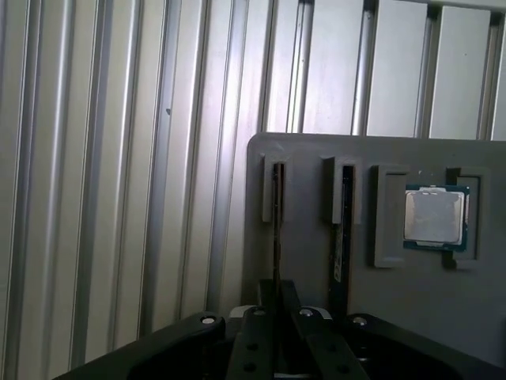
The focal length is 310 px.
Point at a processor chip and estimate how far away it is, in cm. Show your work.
Pixel: (436, 209)
Edges: (434, 249), (437, 186)
Apparent size = sqrt((437 - 434)**2 + (249 - 186)**2) = 63 px
Real size ~ 3.6 cm
Distance = focal length * real size / apparent size = 310 * 3.6 / 63 = 17.7 cm
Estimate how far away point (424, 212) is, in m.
0.174
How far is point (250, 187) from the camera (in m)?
0.182
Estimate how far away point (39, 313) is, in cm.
18.6
